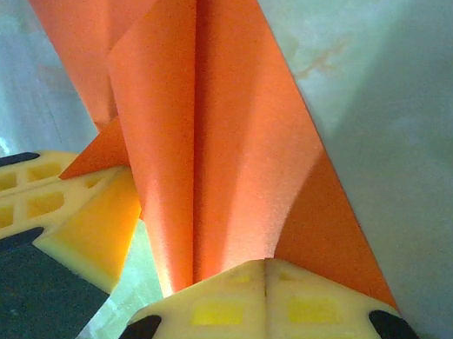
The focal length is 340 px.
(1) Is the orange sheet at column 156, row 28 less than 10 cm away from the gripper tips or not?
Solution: Yep
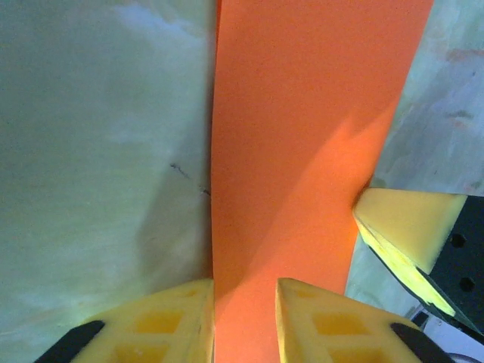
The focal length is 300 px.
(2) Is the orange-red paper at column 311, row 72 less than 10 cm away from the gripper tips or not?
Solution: Yep
